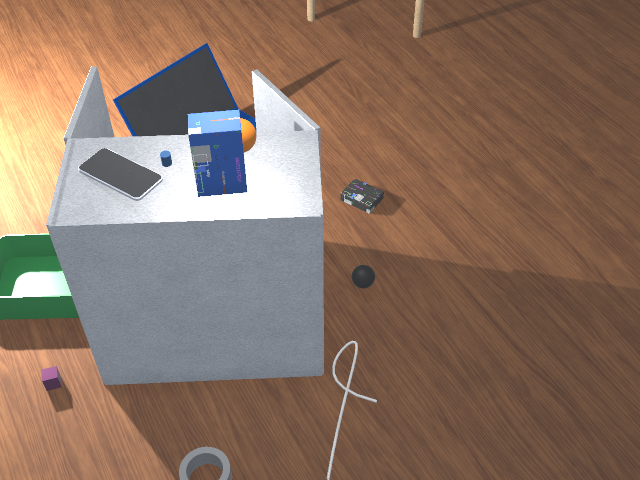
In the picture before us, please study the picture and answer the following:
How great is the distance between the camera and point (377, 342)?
1.976m

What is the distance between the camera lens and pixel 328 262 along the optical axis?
7.051ft

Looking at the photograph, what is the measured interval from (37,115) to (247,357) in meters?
1.207

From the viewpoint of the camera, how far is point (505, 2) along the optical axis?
2.994 m

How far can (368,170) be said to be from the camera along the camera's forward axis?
7.835 feet

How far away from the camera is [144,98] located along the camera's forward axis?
2.353 m

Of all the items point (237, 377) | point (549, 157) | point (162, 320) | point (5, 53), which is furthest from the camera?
point (5, 53)

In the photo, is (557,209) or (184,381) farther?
(557,209)

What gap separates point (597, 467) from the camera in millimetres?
1752

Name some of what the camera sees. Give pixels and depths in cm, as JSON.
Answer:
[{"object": "box", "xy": [362, 195], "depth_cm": 227.8}]

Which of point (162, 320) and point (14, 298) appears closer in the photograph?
point (162, 320)

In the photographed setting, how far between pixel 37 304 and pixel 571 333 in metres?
1.286

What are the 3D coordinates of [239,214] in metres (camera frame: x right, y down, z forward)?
(-0.149, -0.047, 1.531)

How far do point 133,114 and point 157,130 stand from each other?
0.087 metres

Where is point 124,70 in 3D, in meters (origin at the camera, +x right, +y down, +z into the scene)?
(-0.644, -0.559, 2.727)

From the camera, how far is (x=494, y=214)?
7.427ft

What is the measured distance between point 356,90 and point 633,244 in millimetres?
979

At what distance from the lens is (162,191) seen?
5.164 ft
